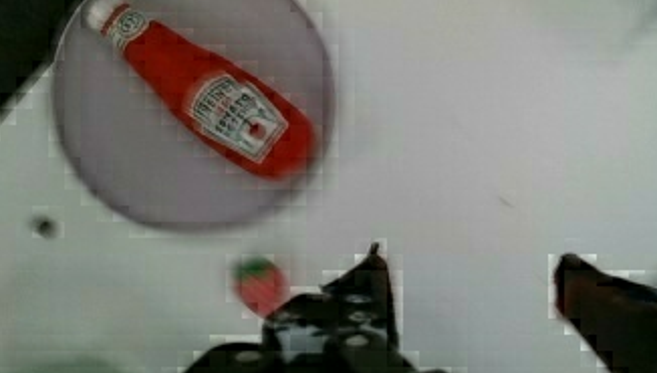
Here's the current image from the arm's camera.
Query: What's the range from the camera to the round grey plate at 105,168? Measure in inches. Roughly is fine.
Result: Maybe 23 inches.
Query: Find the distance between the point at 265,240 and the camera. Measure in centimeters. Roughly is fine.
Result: Around 59 centimeters.
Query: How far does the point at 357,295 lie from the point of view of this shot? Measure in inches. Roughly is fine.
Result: That's 5 inches.
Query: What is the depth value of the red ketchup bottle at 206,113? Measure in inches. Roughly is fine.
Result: About 21 inches from the camera.
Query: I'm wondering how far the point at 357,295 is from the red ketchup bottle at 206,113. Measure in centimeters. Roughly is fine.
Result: It comes to 43 centimeters.
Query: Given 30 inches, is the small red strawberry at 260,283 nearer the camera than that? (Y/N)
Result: Y
